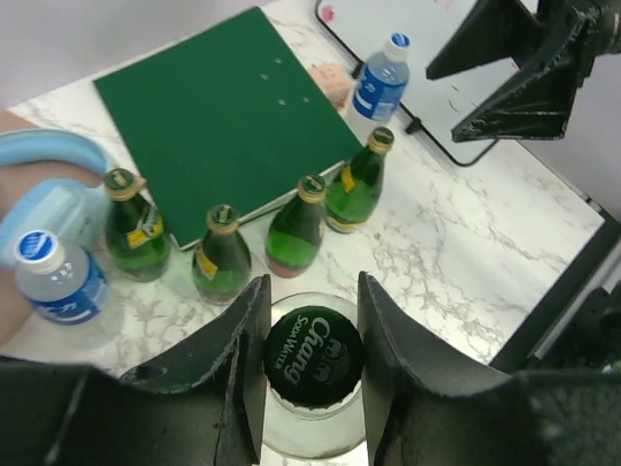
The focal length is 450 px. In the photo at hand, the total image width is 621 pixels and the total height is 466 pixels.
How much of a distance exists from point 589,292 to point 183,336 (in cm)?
60.0

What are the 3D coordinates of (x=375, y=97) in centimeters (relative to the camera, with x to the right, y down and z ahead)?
(8.6, -18.0, 59.4)

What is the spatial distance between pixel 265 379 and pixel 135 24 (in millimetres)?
723

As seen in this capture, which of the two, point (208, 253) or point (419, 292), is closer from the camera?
point (208, 253)

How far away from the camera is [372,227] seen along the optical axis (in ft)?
2.170

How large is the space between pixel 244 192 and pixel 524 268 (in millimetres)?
436

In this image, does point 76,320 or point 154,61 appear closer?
point 76,320

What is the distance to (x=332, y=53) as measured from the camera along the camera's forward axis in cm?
81.5

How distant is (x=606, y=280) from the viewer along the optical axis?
2.295 ft

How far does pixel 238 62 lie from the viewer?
2.230 feet

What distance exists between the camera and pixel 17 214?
1.493 ft

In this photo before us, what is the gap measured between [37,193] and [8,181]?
0.155 m

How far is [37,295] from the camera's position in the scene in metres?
0.376

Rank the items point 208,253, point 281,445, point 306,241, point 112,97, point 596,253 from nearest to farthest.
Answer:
point 281,445
point 208,253
point 306,241
point 112,97
point 596,253

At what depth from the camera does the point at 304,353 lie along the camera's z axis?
115mm

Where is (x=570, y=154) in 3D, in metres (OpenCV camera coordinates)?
(0.478, -0.143, 0.809)

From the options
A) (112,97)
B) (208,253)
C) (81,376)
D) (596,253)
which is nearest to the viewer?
(81,376)

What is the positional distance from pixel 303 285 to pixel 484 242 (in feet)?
0.973

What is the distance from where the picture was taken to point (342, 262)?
62.6cm

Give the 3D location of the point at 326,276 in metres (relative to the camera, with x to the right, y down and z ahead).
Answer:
(0.021, 0.059, 0.612)

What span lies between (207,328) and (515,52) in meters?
0.399

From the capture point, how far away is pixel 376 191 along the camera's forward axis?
0.566m

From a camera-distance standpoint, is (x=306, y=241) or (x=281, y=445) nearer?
(x=281, y=445)
